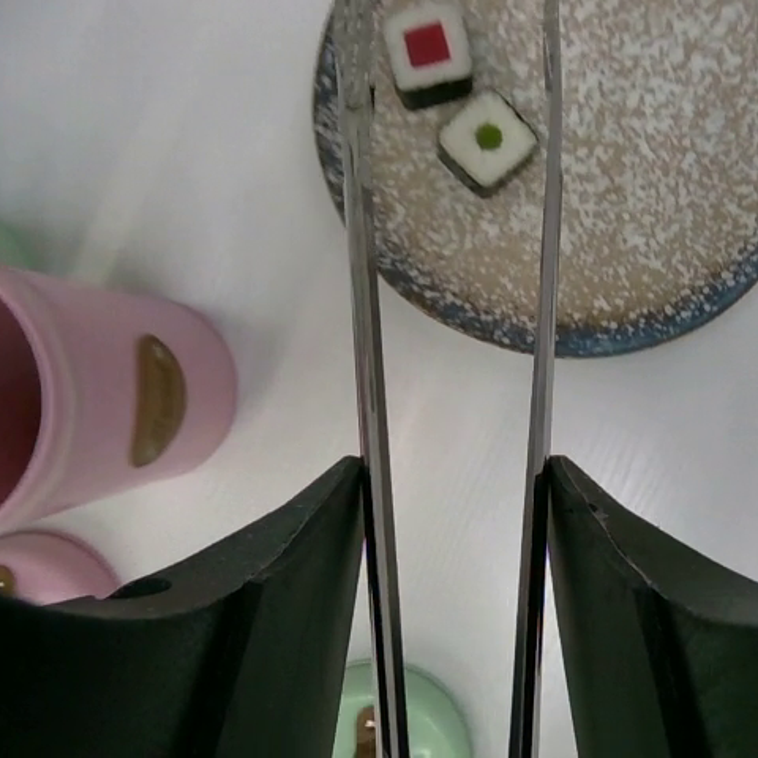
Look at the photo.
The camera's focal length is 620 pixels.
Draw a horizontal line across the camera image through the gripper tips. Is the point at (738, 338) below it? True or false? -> false
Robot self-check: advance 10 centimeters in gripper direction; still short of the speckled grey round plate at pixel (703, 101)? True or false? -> true
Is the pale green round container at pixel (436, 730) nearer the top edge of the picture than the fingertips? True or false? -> false
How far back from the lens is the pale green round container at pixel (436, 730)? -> roughly 33.4 centimeters
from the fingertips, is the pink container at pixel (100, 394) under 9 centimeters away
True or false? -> false
